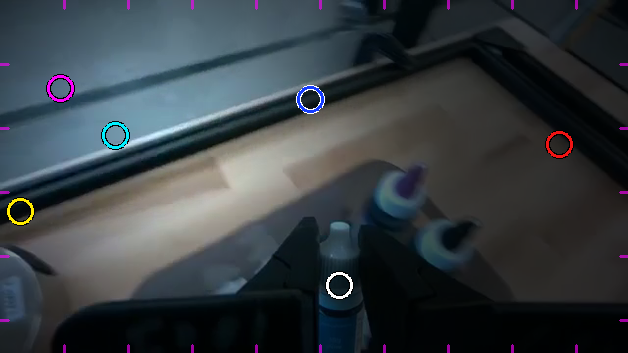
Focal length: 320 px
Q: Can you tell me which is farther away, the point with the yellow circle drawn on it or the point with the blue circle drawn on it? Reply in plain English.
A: The point with the blue circle drawn on it, I'd say.
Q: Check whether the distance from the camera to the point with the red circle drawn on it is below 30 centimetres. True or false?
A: False.
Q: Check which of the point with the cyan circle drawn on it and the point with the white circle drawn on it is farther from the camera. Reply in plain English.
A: the point with the cyan circle drawn on it
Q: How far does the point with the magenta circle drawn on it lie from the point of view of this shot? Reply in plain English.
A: 143.2 centimetres, roughly.
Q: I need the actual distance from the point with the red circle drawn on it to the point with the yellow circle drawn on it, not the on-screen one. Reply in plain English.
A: They're about 56.4 centimetres apart.
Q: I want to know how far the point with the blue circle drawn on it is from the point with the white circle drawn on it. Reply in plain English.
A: 29.2 centimetres
